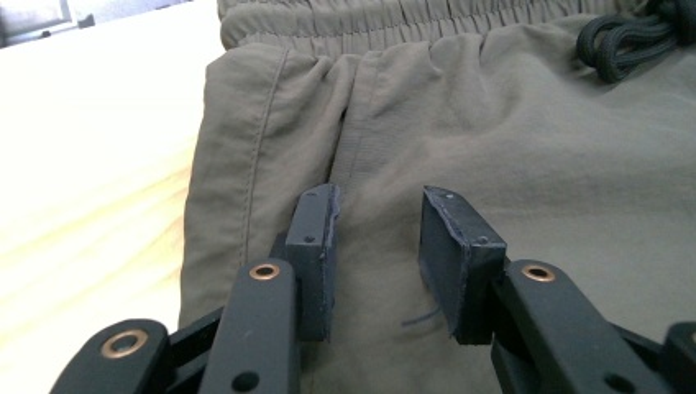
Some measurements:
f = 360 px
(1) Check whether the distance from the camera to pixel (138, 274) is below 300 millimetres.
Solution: yes
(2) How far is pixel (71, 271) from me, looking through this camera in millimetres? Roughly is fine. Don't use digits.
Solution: one hundred ten millimetres
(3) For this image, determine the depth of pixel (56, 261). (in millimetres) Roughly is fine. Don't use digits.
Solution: one hundred twelve millimetres
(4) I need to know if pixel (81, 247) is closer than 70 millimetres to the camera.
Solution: no
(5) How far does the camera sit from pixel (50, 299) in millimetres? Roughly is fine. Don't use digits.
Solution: one hundred six millimetres
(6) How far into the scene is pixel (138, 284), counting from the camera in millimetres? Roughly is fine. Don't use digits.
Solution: one hundred nine millimetres
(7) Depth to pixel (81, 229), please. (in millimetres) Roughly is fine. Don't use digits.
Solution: one hundred eighteen millimetres
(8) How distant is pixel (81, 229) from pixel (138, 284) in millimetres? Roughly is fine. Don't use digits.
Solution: thirty-one millimetres
